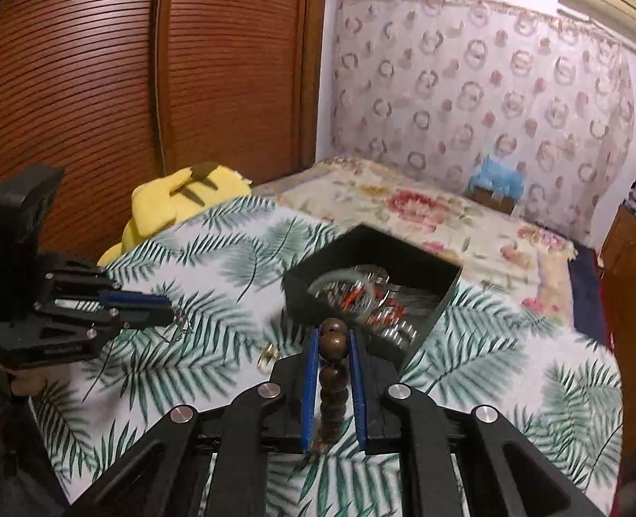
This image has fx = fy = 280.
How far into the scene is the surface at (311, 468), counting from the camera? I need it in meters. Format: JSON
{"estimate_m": 0.163}
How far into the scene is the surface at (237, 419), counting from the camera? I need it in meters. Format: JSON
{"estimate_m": 0.065}
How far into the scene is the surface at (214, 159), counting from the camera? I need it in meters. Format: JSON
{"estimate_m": 1.003}
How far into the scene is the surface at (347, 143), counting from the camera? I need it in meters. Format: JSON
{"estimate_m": 2.226}
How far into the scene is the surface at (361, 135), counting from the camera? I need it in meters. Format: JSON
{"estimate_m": 2.118}
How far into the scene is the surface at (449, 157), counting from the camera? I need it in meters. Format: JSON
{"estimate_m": 1.807}
